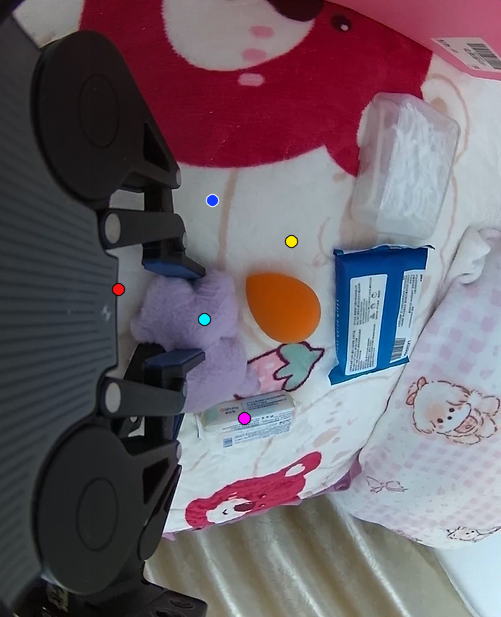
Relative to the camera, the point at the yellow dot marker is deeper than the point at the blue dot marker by 3 cm.
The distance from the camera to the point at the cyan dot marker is 14 cm.
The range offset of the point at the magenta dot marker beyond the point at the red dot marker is 9 cm.
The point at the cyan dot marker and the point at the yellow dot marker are 8 cm apart.
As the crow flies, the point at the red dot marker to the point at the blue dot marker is 7 cm.
